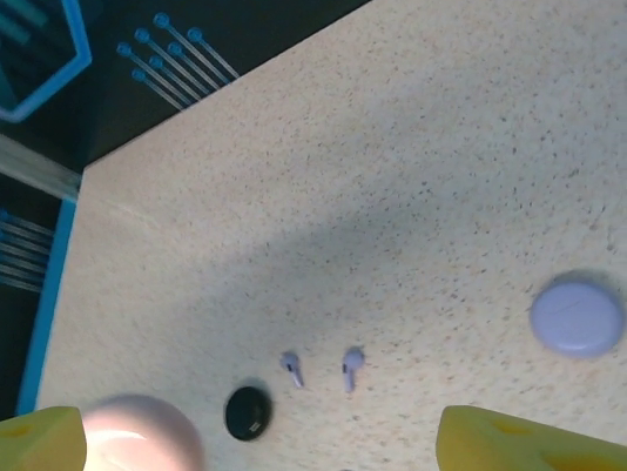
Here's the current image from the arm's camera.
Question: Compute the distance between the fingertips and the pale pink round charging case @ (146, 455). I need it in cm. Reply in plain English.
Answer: The Euclidean distance from the gripper fingertips to the pale pink round charging case is 7.2 centimeters.

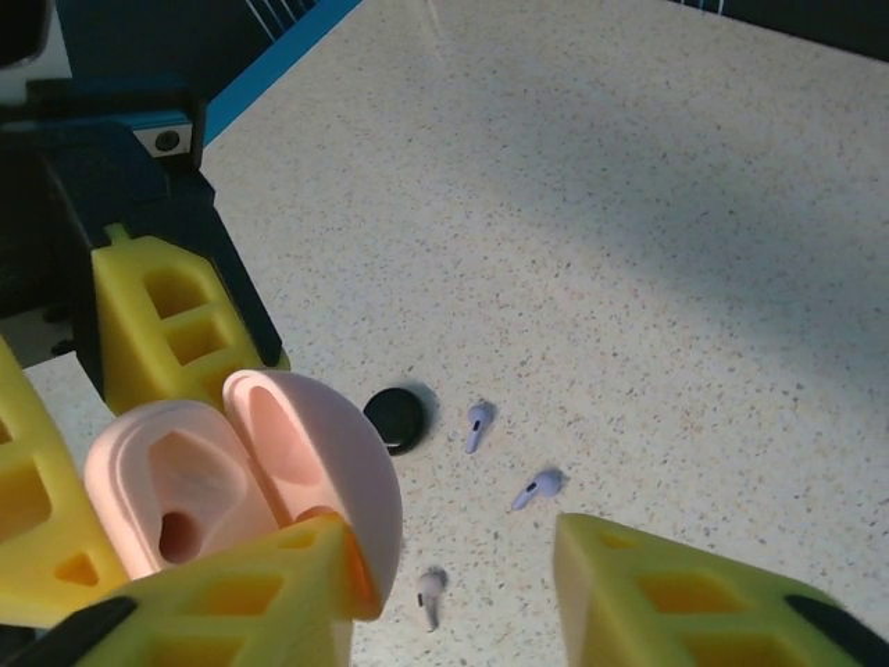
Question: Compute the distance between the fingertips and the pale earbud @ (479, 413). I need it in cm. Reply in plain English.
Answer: The Euclidean distance from the gripper fingertips to the pale earbud @ (479, 413) is 27.6 centimeters.

